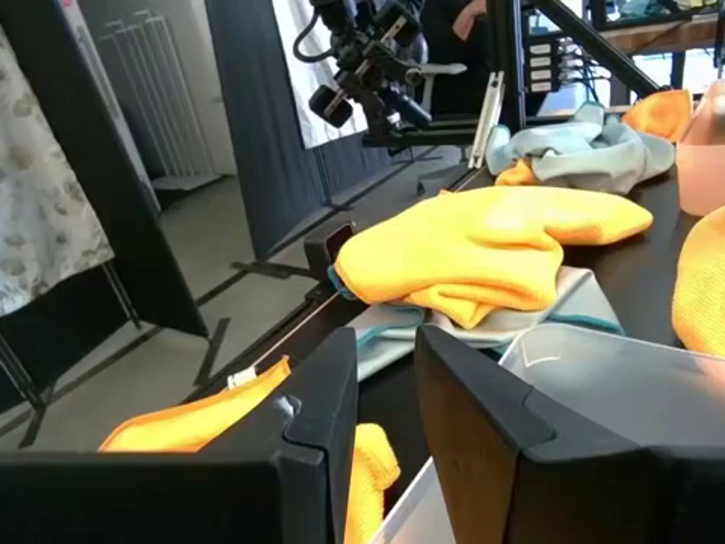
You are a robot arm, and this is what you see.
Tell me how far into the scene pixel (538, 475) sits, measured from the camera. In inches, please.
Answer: 2.2 in
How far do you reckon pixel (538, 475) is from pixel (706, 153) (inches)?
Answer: 18.2 in
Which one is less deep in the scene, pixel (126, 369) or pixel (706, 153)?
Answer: pixel (706, 153)
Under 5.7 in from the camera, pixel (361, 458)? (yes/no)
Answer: no
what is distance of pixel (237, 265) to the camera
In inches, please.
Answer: 107.3 in
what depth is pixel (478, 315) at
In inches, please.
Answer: 13.8 in
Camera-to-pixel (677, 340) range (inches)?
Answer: 12.3 in
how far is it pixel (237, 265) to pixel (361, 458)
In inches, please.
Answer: 101.6 in
